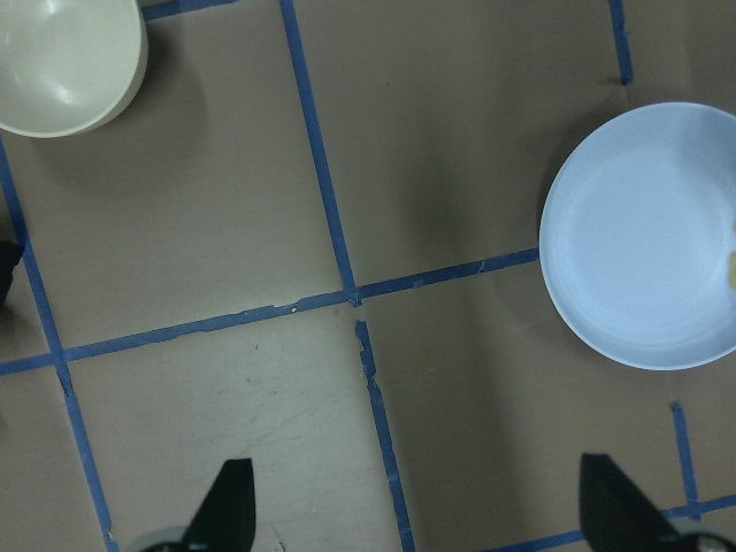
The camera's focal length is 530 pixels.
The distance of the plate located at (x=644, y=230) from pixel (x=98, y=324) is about 0.447m.
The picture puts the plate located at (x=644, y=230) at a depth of 0.420m.
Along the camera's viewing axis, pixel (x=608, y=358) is 0.444m out.
